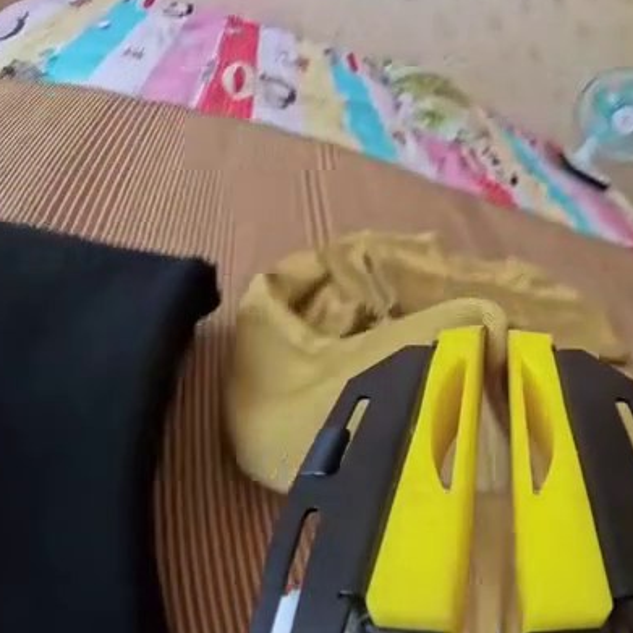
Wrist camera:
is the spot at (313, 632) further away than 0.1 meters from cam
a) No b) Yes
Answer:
a) No
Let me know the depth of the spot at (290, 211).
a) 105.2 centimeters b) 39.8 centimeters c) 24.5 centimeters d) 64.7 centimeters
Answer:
d) 64.7 centimeters
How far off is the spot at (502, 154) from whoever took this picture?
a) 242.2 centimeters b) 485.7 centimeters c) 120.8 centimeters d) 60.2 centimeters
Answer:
c) 120.8 centimeters
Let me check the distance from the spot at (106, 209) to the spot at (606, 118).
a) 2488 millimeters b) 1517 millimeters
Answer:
b) 1517 millimeters
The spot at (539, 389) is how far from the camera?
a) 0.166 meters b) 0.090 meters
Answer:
b) 0.090 meters
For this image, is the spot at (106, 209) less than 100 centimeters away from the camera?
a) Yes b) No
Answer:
a) Yes
